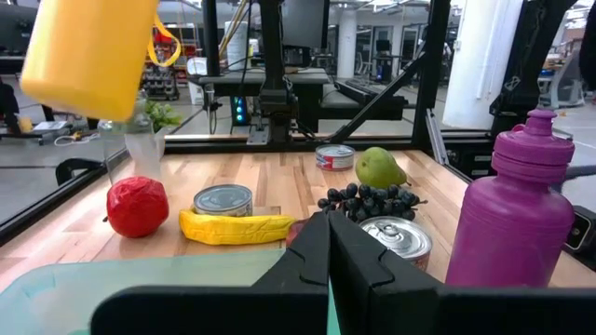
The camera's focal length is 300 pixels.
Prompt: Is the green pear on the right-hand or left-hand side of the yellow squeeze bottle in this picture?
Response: right

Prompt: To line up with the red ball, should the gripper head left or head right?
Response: left

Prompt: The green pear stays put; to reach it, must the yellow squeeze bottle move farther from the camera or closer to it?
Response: farther

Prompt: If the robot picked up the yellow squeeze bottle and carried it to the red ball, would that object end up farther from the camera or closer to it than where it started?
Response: farther

